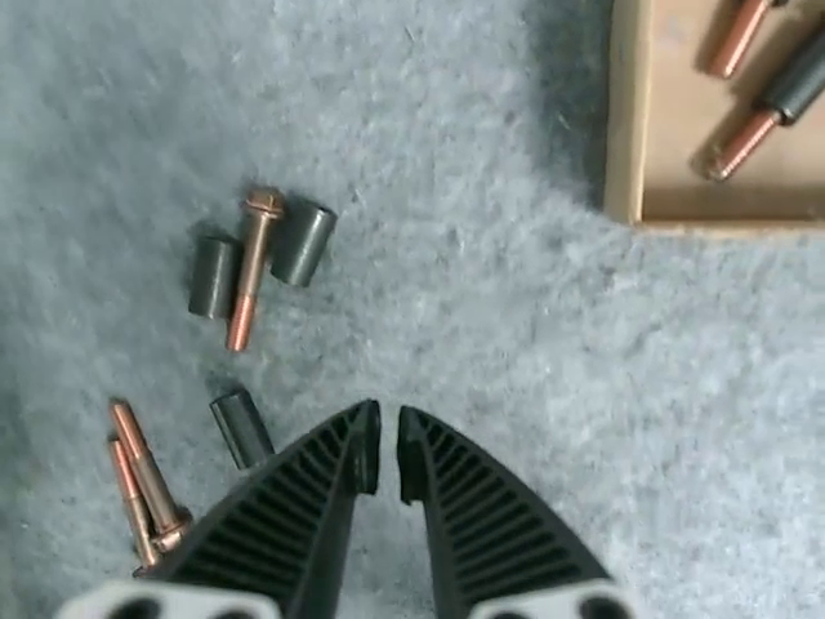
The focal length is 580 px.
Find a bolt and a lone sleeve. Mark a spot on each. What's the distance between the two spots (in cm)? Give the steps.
Bolt: at (252, 265), depth ~ 25.1 cm
Lone sleeve: at (241, 428), depth ~ 26.5 cm
Difference in the image plane ~ 7.4 cm
Depth difference = 26.5 - 25.1 = 1.4 cm
Total distance = sqrt(difference in the image plane**2 + depth difference**2) = sqrt(7.4**2 + 1.4**2) = 7.5 cm
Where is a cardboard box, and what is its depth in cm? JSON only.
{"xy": [625, 116], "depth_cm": 19.7}
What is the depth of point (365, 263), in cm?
25.2
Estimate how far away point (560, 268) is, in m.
0.24
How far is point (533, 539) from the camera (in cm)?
8.9
